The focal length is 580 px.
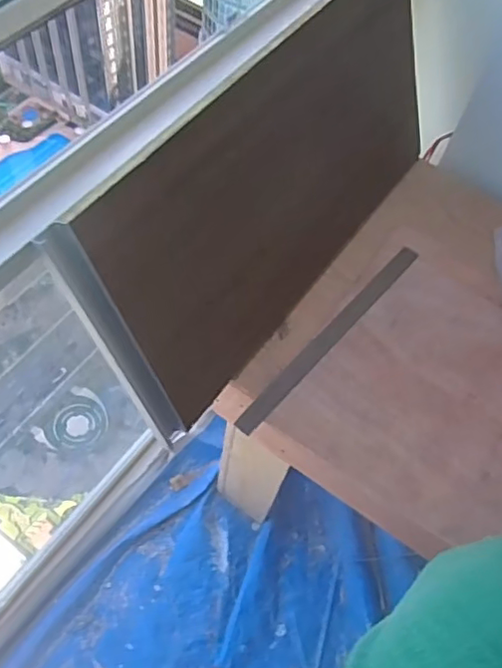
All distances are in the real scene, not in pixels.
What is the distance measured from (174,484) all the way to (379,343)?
70.1 centimetres

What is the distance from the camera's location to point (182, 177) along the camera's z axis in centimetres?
69.7

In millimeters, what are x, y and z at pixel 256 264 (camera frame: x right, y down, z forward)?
(7, -98, 850)

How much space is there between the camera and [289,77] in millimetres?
795

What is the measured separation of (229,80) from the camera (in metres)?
0.71

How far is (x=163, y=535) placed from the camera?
1.32 metres

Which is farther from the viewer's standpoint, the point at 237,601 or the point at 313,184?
the point at 237,601

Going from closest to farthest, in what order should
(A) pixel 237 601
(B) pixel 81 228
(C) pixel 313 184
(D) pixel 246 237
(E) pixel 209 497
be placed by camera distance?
(B) pixel 81 228 → (D) pixel 246 237 → (C) pixel 313 184 → (A) pixel 237 601 → (E) pixel 209 497

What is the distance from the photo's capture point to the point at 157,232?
68.7cm

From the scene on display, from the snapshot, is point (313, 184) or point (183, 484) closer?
point (313, 184)

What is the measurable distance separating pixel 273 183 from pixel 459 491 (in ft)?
1.61

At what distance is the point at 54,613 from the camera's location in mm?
1210

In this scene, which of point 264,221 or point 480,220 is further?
point 480,220

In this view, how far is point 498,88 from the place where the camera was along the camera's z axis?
1137mm

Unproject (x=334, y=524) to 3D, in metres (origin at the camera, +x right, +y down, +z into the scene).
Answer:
(0.204, 0.467, 1.409)

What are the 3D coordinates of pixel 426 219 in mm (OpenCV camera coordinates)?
(310, -200, 1078)

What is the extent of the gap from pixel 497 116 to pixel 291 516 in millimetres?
941

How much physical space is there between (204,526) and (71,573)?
1.057 feet

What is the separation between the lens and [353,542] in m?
1.41

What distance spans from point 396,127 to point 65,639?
120.9 cm

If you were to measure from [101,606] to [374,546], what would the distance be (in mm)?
666

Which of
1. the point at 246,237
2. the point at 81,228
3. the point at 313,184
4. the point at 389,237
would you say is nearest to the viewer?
the point at 81,228

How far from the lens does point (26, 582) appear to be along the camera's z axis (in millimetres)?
1218
